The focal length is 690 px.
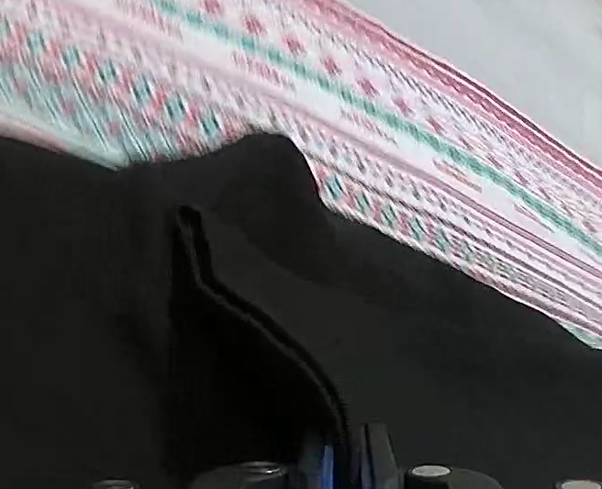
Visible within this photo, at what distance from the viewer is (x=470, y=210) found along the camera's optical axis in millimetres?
368

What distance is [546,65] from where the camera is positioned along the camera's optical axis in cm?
72.1

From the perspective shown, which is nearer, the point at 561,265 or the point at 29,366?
the point at 29,366

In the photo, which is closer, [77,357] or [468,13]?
[77,357]

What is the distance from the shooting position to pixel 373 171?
33.6 cm

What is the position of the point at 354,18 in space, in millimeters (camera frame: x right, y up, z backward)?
(37, 161, -466)

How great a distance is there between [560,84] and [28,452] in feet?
2.289

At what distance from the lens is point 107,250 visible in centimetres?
18.4

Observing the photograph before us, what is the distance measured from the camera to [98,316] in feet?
0.569

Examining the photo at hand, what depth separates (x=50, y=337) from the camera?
16.4 centimetres

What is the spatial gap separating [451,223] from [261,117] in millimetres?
113

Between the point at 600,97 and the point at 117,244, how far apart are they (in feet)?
2.511

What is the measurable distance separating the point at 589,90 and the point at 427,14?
1.028ft

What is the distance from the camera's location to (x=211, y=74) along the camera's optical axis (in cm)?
31.2

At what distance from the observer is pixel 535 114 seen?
1.856 feet

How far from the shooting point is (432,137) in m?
0.400

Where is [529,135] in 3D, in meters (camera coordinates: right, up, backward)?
(0.181, 0.088, -0.518)

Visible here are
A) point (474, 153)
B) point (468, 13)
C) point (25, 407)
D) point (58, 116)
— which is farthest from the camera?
point (468, 13)

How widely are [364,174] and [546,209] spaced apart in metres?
0.169

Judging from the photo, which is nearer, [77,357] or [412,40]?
[77,357]

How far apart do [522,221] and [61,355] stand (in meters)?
0.309

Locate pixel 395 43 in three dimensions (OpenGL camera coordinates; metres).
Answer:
(0.067, 0.147, -0.478)

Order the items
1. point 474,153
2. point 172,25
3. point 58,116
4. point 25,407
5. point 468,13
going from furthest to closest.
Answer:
point 468,13 > point 474,153 > point 172,25 > point 58,116 > point 25,407
